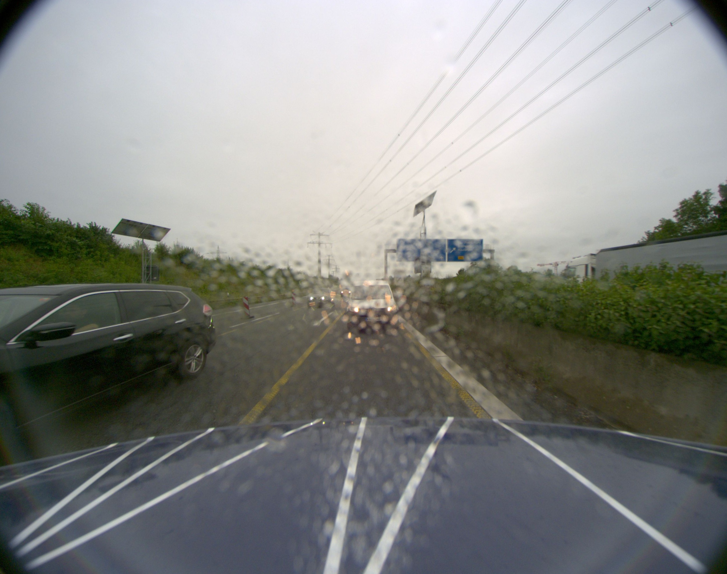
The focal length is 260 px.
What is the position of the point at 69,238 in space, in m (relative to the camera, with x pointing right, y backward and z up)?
(-21.82, -18.87, 3.81)

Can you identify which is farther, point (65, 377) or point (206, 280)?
point (206, 280)

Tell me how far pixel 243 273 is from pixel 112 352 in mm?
48840

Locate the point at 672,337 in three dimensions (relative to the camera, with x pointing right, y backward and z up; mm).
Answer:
(2711, -2252, -416)

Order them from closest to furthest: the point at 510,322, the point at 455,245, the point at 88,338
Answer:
the point at 88,338 < the point at 510,322 < the point at 455,245

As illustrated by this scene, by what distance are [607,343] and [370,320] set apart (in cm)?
620

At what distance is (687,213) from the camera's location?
2490 cm

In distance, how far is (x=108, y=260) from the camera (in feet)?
71.1

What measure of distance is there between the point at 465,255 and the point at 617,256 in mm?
32609

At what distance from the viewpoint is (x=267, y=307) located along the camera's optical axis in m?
23.0

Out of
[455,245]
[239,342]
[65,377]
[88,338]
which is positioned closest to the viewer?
[65,377]

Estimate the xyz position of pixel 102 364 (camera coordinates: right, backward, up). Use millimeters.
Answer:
(-2965, -2886, -842)

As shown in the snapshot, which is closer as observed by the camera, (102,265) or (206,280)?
(102,265)

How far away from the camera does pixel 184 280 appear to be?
27.7m

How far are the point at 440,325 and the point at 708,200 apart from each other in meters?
36.3

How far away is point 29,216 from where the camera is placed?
18.2m

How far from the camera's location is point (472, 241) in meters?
47.3

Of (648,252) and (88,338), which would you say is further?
(648,252)

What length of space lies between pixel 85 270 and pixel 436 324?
2203cm

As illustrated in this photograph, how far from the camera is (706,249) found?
11169mm

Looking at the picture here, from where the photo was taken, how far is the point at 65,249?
58.6ft

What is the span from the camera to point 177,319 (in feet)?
14.1

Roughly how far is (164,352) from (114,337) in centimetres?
70
